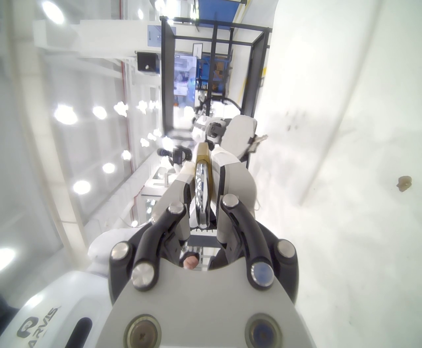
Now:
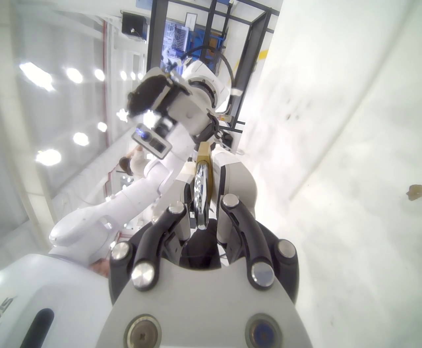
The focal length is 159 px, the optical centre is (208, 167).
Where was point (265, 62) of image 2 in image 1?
[264, 80]
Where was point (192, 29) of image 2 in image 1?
[199, 57]
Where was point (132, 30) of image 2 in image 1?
[147, 66]
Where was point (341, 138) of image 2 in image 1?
[335, 142]
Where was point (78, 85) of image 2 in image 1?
[103, 121]
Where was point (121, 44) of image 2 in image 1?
[138, 80]
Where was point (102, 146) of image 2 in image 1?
[127, 173]
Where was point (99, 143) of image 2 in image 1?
[125, 170]
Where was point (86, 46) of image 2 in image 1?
[108, 86]
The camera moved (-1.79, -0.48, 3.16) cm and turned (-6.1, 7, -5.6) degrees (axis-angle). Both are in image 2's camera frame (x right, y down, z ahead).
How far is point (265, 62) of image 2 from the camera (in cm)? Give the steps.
In image 1: (264, 80)
Lens distortion: too large to triangulate
Estimated depth: about 41.9 cm
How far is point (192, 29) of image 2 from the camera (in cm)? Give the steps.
In image 1: (199, 57)
Lens distortion: too large to triangulate
Estimated depth: about 332.5 cm
